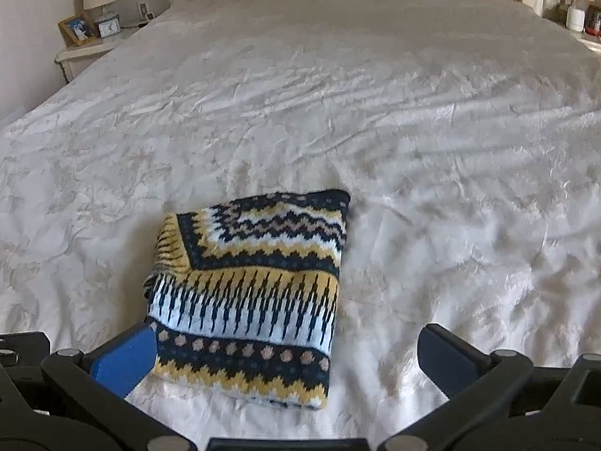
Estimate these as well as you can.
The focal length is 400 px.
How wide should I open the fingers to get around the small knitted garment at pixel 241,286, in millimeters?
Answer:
Around 181 mm
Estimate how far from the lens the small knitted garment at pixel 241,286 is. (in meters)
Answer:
Around 0.365 m
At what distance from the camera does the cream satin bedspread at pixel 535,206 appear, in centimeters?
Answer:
Around 48.5 cm
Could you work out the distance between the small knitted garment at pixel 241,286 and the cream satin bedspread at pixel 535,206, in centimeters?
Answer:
Around 41.2 cm
